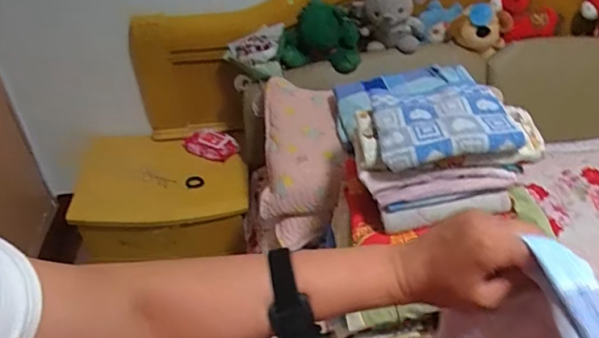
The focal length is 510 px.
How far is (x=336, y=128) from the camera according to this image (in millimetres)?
1341

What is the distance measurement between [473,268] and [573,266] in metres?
0.069

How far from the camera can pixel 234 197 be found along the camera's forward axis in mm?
1554

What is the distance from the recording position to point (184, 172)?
1.610 meters

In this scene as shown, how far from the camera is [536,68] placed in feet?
5.361

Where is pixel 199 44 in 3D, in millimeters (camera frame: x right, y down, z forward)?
(-300, -376, 1535)

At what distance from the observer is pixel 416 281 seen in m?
0.423

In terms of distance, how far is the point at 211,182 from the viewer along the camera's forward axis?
5.103 ft

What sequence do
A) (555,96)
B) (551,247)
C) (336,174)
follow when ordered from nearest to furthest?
(551,247) → (336,174) → (555,96)

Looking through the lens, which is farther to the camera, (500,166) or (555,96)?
(555,96)

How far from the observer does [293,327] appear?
1.426 feet

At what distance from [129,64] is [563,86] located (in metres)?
1.418

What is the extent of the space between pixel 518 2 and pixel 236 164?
0.978 m

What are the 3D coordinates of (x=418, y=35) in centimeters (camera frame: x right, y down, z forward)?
(37.3, -41.5, 159.4)

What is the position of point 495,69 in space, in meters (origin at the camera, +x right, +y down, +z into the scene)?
(0.631, -0.319, 1.642)

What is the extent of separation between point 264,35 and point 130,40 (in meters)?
0.427

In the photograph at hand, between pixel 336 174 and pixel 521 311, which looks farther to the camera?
pixel 336 174

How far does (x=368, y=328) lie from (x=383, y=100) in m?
0.486

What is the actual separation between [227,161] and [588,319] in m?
1.363

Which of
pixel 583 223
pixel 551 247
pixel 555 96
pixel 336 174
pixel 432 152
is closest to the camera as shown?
pixel 551 247

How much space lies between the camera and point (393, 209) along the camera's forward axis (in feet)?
3.319

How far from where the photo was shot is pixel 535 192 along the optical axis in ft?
5.169

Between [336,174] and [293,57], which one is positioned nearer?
[336,174]
